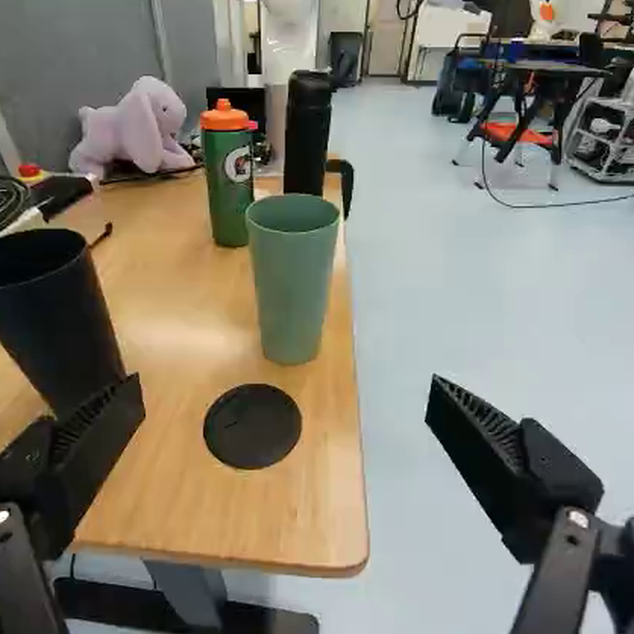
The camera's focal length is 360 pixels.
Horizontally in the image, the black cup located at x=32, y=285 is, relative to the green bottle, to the left.
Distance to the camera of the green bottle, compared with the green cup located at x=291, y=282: farther.
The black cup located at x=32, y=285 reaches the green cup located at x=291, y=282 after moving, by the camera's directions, 176mm right, 6mm up and 88mm forward.
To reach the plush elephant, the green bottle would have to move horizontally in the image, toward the left.
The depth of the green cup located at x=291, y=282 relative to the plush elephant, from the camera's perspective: closer.
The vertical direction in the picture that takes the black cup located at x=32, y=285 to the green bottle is up.
